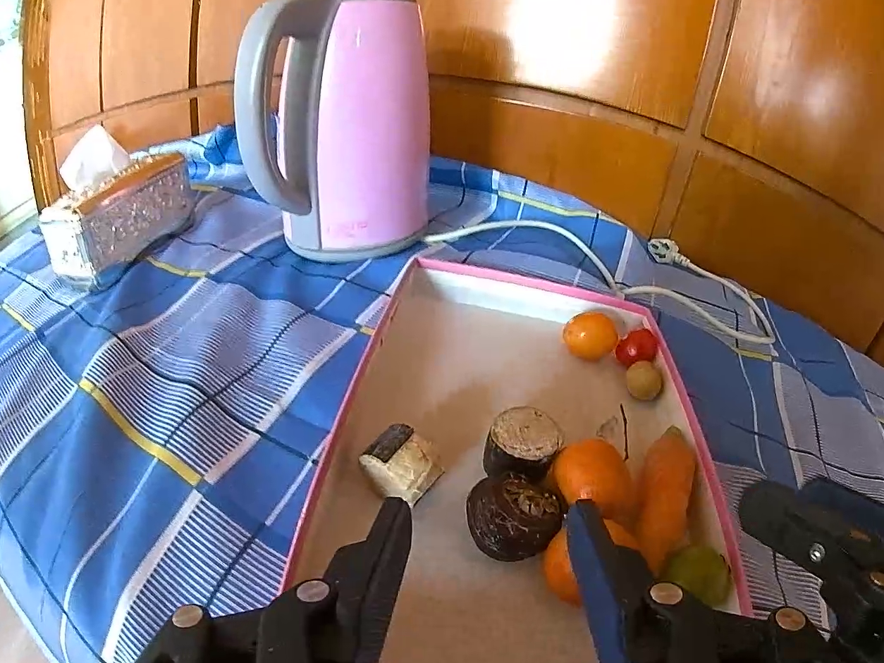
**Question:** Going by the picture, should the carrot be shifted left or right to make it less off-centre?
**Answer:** left

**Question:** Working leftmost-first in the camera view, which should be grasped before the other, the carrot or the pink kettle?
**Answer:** the pink kettle

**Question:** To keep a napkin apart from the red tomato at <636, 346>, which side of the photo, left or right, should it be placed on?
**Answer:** left

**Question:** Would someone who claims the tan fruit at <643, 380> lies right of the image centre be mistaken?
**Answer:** no

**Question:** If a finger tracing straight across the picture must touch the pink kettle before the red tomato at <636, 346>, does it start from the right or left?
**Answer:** left

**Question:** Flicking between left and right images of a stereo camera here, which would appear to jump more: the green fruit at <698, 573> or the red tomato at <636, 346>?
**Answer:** the green fruit

